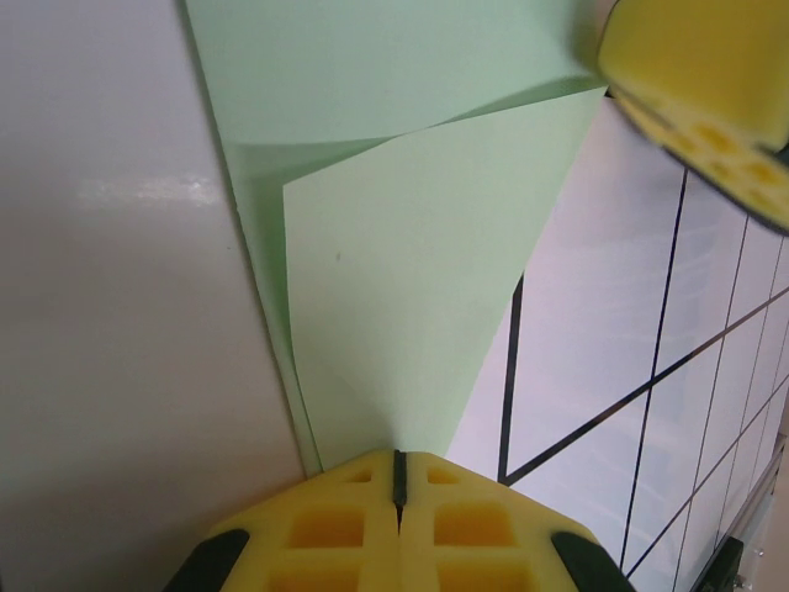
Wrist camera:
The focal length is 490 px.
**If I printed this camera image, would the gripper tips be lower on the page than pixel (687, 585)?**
No.

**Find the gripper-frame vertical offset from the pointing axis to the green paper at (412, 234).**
Up 44 millimetres.

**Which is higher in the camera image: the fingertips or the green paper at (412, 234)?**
The green paper at (412, 234).

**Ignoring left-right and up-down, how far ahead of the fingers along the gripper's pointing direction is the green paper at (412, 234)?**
15 millimetres.

